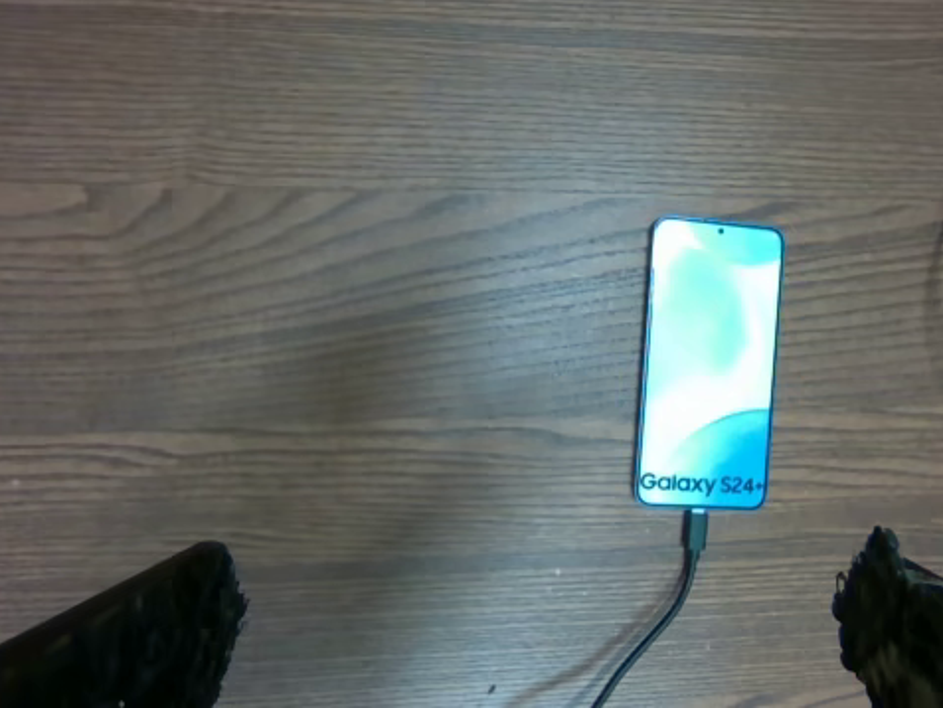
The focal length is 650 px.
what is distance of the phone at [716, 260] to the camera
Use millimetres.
352 millimetres.
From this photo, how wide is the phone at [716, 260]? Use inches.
2.9 inches.
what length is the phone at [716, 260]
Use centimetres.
15.6 centimetres.
